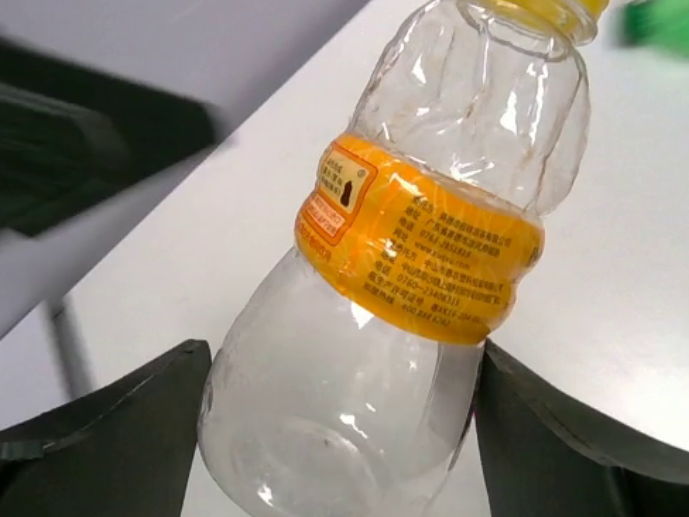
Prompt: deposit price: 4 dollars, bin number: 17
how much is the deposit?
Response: the deposit is 4 dollars.

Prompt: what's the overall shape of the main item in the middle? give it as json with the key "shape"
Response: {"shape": "roughly cylindrical with a narrowed waist"}

Prompt: Compute the depth of point <329, 4> in camera coordinates. Use cm. Answer in a sentence.
Response: Point <329, 4> appears at a camera distance of 67.2 centimetres.

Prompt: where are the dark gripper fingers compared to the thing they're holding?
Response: the dark fingers are on either side of the clear bottle, near its lower half.

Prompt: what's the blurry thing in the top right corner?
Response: something bright green, out of focus

